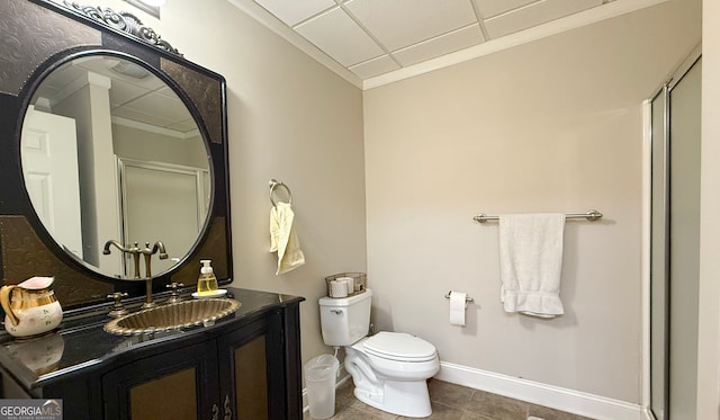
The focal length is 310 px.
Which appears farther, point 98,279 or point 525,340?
point 525,340

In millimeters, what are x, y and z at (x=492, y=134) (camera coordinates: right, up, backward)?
(907, 517, -2150)

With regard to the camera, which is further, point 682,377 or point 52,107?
point 682,377

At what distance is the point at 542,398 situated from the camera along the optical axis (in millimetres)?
1984

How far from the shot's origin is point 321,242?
2.17m

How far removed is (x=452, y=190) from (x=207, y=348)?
1.85m

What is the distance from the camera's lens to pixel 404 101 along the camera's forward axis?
2.47 meters

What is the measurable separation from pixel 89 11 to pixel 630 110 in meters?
2.58

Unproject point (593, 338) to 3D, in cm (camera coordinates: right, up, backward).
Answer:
(139, -76, -187)

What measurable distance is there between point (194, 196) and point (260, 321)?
699mm

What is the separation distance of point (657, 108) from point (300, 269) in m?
2.18

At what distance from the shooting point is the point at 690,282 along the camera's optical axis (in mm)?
1286

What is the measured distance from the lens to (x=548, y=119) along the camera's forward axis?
6.51 ft

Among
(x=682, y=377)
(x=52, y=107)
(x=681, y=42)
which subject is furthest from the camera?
(x=681, y=42)

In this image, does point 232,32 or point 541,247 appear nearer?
point 232,32

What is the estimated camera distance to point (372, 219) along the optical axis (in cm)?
262

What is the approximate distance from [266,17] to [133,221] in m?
1.32

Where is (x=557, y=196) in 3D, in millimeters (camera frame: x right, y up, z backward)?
(1230, 84, -1954)

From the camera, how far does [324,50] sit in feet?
7.09

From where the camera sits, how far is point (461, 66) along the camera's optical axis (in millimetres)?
2246

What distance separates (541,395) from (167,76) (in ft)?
8.90

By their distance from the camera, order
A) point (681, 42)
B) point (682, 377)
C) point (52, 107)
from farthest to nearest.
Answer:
point (681, 42)
point (682, 377)
point (52, 107)

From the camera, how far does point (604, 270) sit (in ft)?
6.04
